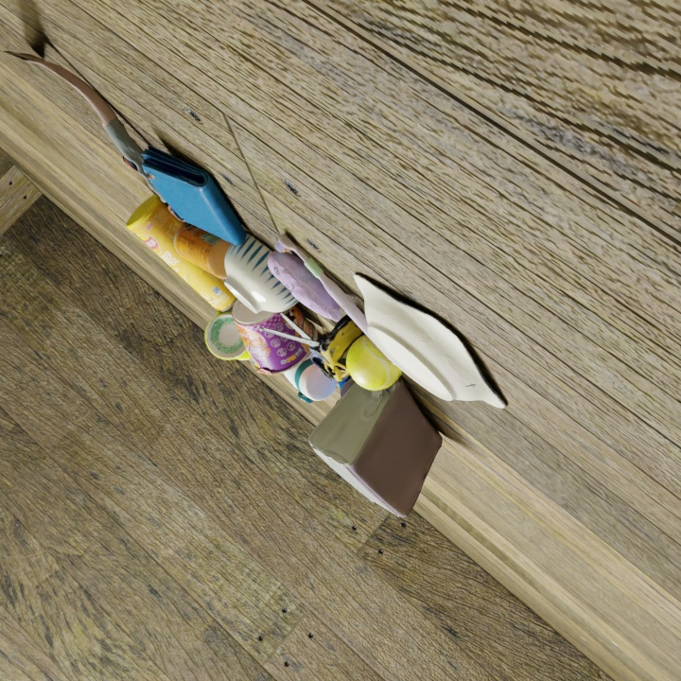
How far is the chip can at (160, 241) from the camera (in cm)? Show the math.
Edges: (136, 207), (233, 304)
True size parallel to the image plane ≈ 22.3 cm
Apparent size = √((233 − 136)² + (304 − 207)²) = 137 px
Focal length ≈ 870 px
Distance = focal length × true size ÷ apparent size = 870 × 22.3 ÷ 137 = 141.6 cm
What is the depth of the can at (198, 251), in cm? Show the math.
Edges: (174, 235), (224, 261)
True size parallel to the image plane ≈ 8.1 cm
Apparent size = √((224 − 174)² + (261 − 235)²) = 56 px
Distance = focal length × true size ÷ apparent size = 870 × 8.1 ÷ 56 = 125.8 cm
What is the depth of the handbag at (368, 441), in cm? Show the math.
Edges: (321, 420), (418, 498)
True size parallel to the image plane ≈ 17.3 cm
Apparent size = √((418 − 321)² + (498 − 420)²) = 124 px
Distance = focal length × true size ÷ apparent size = 870 × 17.3 ÷ 124 = 121.4 cm
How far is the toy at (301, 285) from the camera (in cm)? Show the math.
Edges: (271, 251), (338, 321)
True size parallel to the image plane ≈ 11.0 cm
Apparent size = √((338 − 271)² + (321 − 251)²) = 97 px
Distance = focal length × true size ÷ apparent size = 870 × 11.0 ÷ 97 = 98.7 cm
